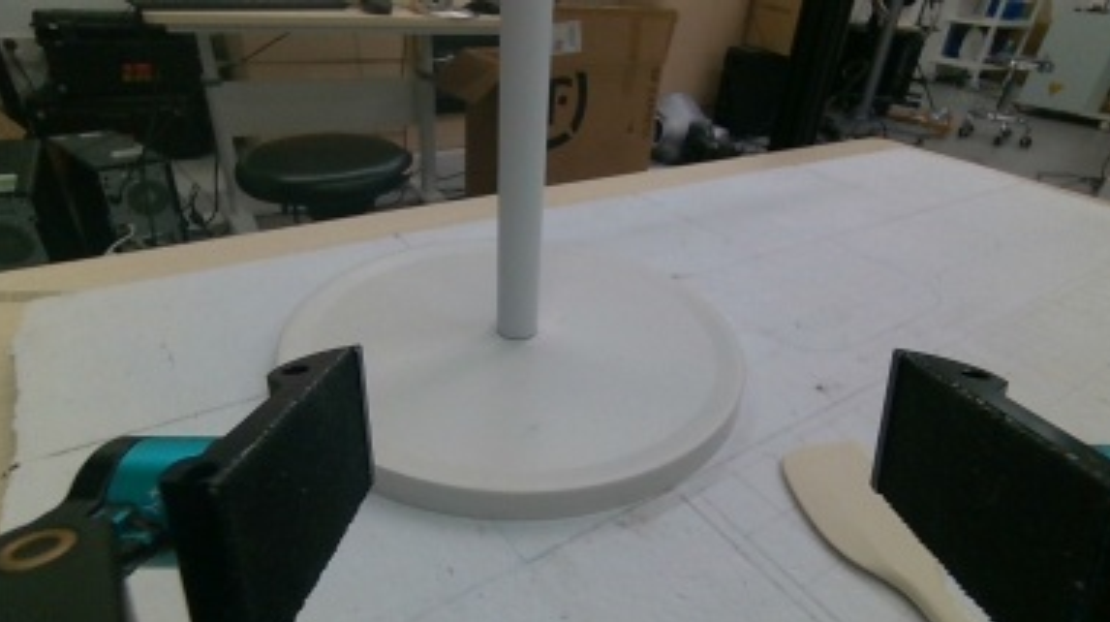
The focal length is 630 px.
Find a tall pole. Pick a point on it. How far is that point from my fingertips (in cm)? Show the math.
Where the fingertips would meet: pixel (618, 384), depth ≈ 11.2 cm
Tall pole: pixel (515, 271), depth ≈ 27.5 cm
Forward = object depth - fingertip depth = 27.5 - 11.2 = 16.3 cm
Right of the fingertips ≈ -2.9 cm
Down from the fingertips ≈ -4.0 cm
Distance = √(forward² + right² + down²) = √(16.3² + (-2.9)² + (-4.0)²) = 17.0 cm
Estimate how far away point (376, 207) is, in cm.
120.1
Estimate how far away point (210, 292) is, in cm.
33.6
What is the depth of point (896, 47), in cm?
336.8
